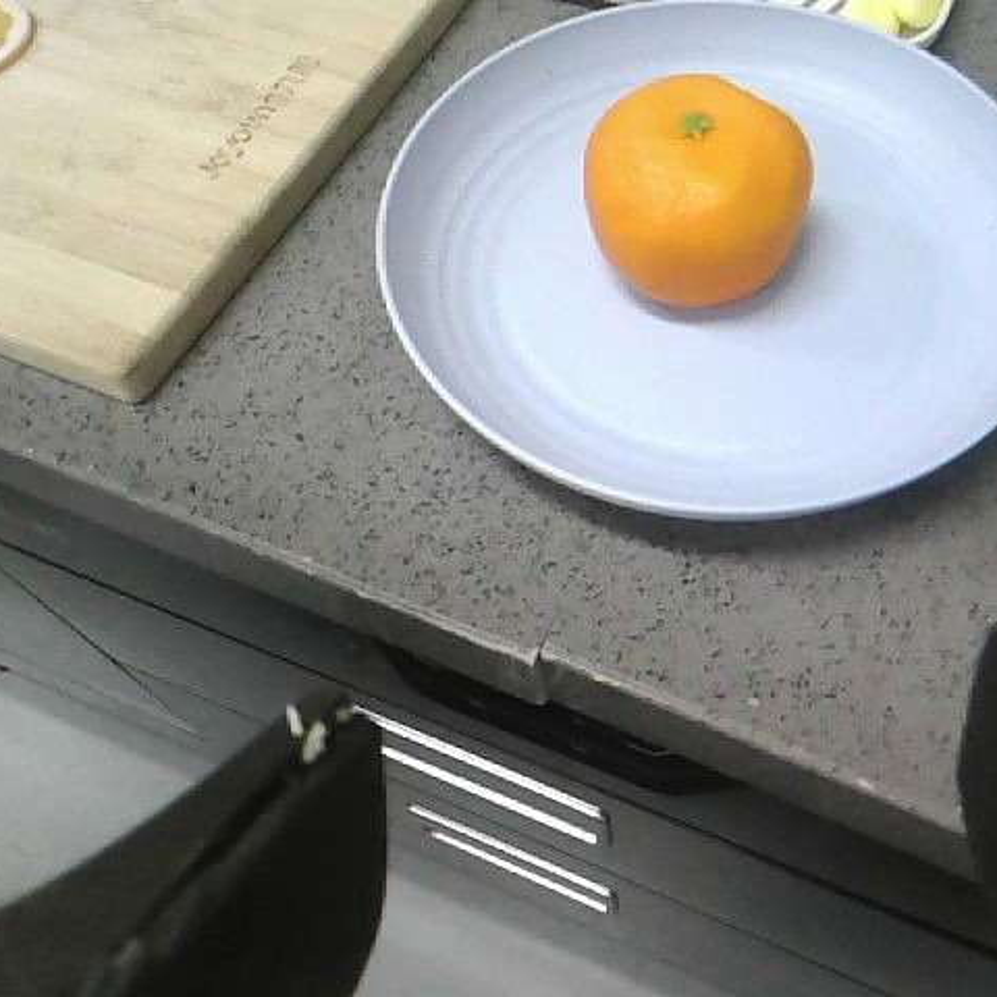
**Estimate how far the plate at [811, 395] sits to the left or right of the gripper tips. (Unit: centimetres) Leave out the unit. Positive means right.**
+5.0

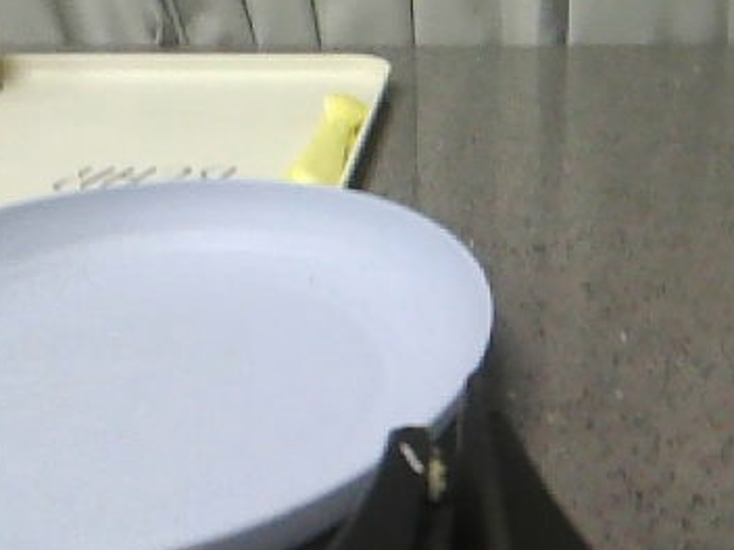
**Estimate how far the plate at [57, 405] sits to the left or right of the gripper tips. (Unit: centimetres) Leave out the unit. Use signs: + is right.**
-12.0

